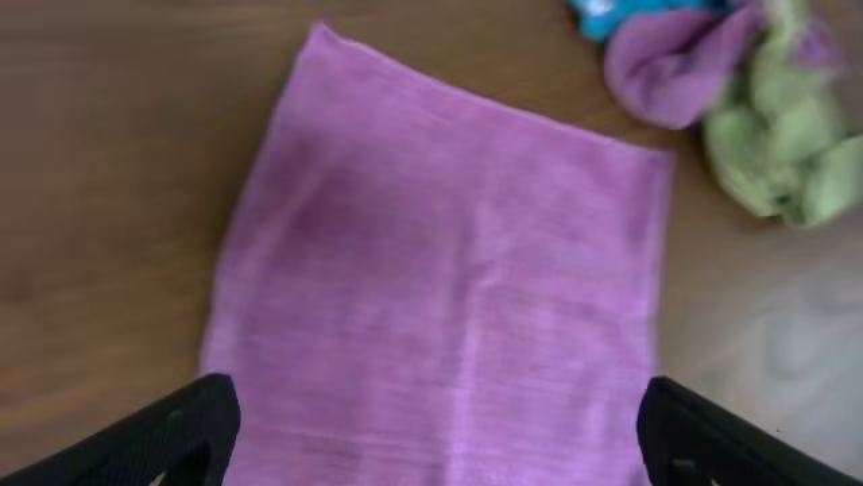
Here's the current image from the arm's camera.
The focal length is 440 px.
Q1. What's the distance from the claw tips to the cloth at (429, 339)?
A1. 18.1 cm

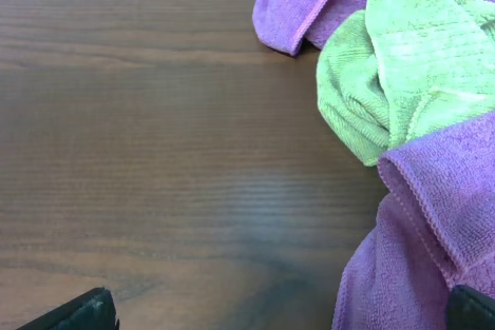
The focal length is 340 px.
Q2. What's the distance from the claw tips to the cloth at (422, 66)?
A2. 18.8 cm

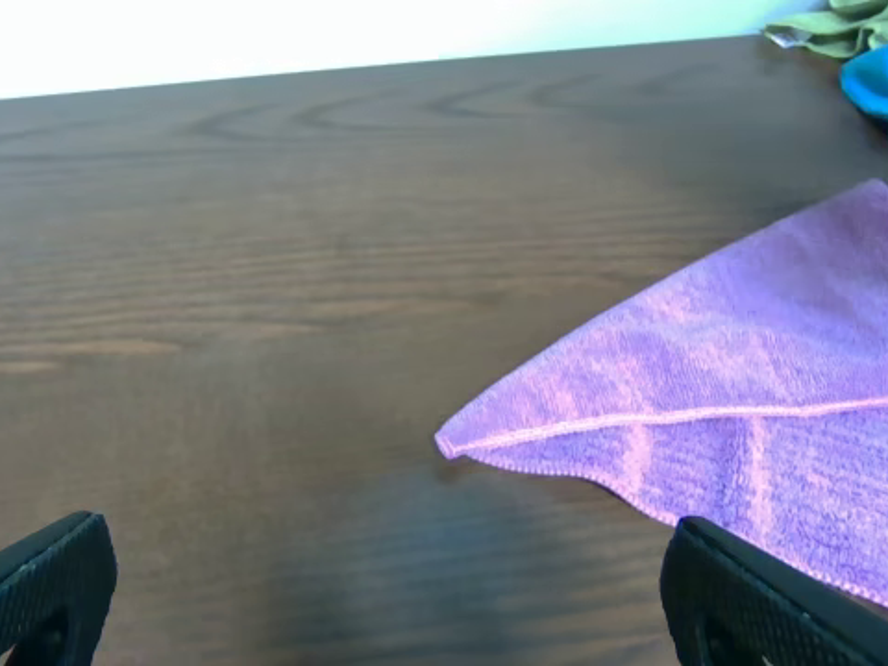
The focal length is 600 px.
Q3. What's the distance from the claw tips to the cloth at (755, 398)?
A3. 26.3 cm

